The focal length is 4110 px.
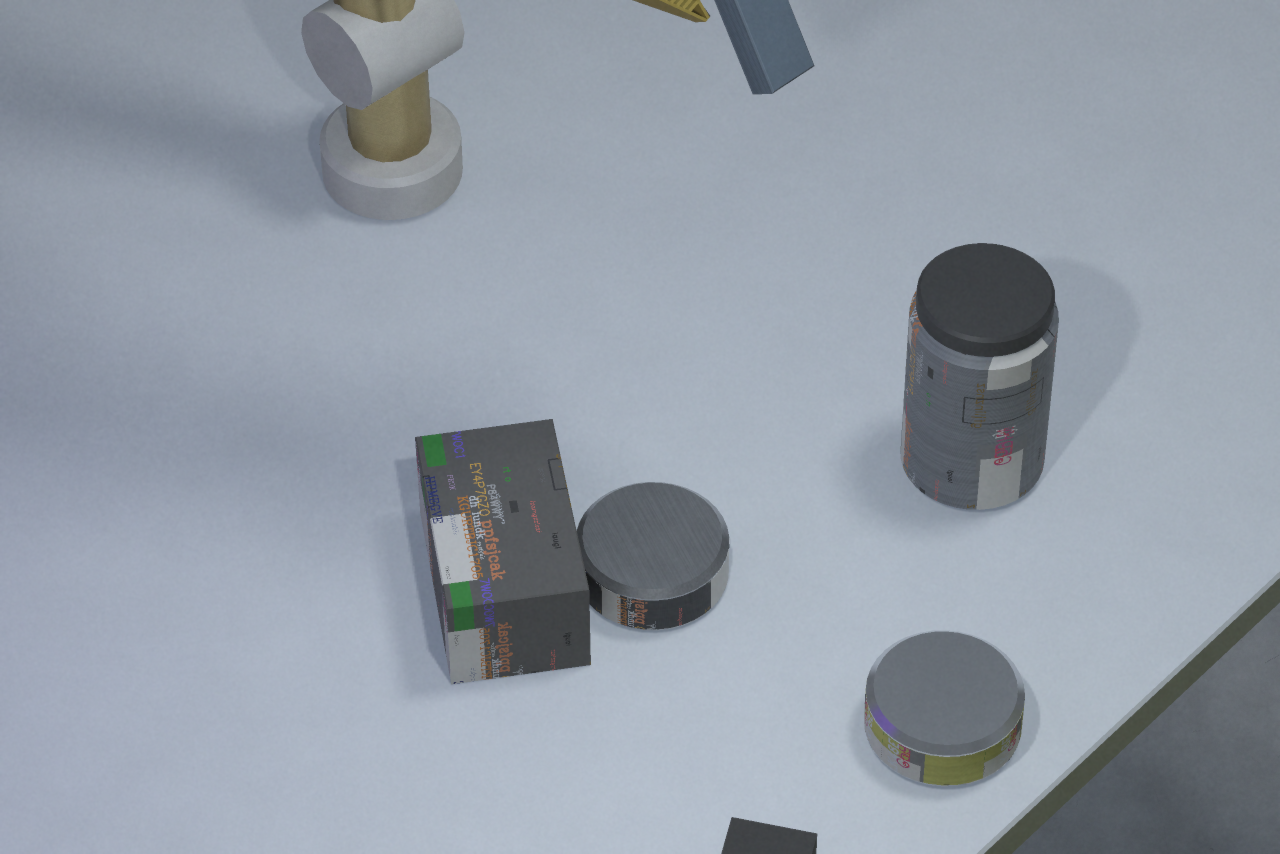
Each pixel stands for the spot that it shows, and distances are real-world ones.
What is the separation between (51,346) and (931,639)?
56.2 cm

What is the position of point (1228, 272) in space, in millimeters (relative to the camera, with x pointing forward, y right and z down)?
(2445, 350, -92)

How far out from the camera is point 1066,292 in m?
2.435

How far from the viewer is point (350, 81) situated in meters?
2.402

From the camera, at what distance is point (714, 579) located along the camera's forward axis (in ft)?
7.393

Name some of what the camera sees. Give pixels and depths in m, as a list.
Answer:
- can (654,555): 2.255 m

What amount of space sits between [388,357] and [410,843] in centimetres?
35.1

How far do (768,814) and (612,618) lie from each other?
15.3 cm

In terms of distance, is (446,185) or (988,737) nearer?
(988,737)

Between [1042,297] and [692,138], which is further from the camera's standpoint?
[692,138]

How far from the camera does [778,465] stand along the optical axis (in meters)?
2.345

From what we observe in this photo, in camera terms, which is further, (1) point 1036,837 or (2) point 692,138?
(1) point 1036,837

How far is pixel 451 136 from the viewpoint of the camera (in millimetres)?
2476

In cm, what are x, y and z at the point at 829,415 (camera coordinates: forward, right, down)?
(237.1, 10.9, -0.7)

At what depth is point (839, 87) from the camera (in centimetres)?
255.3

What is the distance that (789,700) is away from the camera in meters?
2.232

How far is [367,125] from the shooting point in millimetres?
2443

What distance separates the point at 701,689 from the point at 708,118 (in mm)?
447
